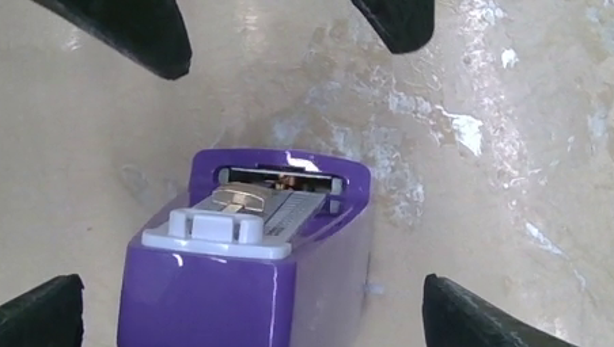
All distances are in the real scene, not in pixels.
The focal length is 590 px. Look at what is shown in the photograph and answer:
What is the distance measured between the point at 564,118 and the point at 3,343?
0.303 meters

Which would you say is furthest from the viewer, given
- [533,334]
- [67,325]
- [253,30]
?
[253,30]

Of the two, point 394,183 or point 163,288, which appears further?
point 394,183

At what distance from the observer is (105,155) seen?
1.096 feet

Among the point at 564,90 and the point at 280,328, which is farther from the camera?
the point at 564,90

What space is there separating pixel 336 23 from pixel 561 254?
17.7 centimetres

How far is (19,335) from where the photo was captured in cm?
10.8

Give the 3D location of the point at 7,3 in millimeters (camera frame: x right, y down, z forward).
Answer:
(-183, -104, 350)

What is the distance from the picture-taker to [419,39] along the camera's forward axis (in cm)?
12.9

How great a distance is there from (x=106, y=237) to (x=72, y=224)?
22 mm

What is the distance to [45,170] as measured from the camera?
33.4 centimetres

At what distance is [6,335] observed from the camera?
103 mm

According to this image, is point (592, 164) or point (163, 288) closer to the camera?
point (163, 288)

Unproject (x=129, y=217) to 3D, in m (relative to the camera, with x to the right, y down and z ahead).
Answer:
(-0.101, 0.025, 0.328)

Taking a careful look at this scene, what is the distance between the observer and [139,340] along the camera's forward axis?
4.83 inches

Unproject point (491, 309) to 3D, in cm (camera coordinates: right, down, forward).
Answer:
(3.7, 2.8, 11.9)

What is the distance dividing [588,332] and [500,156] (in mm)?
104

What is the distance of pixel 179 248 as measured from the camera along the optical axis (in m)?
0.124

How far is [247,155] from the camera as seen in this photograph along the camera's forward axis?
26.0cm

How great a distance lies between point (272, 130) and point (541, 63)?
0.154 metres

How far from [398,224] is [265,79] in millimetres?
111

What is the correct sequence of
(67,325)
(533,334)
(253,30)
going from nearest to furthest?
1. (533,334)
2. (67,325)
3. (253,30)

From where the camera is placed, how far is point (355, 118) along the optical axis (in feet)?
1.084
